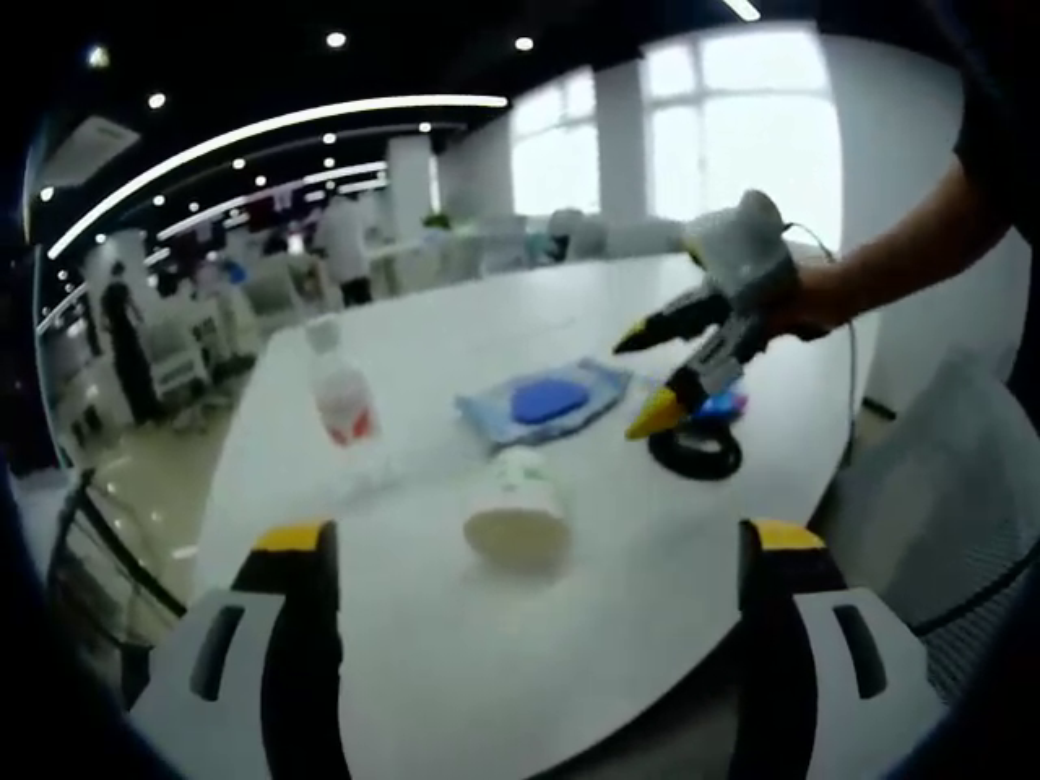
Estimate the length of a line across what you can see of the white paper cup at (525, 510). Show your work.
True size ≈ 6.7 cm
Edge pixels: (476, 494), (566, 524)
Apparent size = √((566 - 476)² + (524 - 494)²) = 95 px
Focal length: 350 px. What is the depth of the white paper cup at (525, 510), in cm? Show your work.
Distance from the camera = focal length · true size / apparent size = 350 · 6.7 / 95 = 24.7 cm
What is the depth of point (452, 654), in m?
0.176
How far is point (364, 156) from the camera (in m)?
4.543
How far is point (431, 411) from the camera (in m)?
0.451
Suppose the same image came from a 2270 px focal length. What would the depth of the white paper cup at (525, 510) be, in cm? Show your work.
Distance from the camera = focal length · true size / apparent size = 2270 · 6.7 / 95 = 160.1 cm
